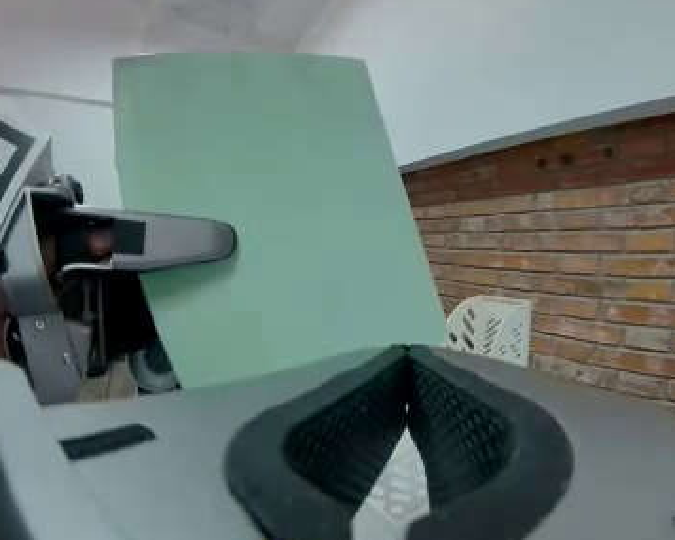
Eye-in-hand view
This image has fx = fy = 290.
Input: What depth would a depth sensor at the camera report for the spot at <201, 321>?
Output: About 7.5 in.
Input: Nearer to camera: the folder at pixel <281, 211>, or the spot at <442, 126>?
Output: The folder at pixel <281, 211>, by the look of it.
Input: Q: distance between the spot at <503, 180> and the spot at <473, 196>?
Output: My estimate is 5.0 in.
